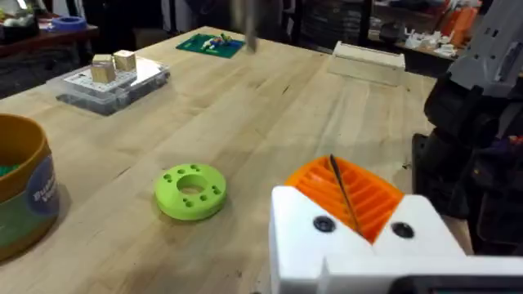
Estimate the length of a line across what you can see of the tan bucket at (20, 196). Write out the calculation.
True size: about 13.4 cm
Edge pixels: (29, 119), (29, 247)
Size in the image = 247 - 119 = 128 px
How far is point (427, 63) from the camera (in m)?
1.943
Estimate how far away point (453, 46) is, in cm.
202.9
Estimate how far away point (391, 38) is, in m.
1.864
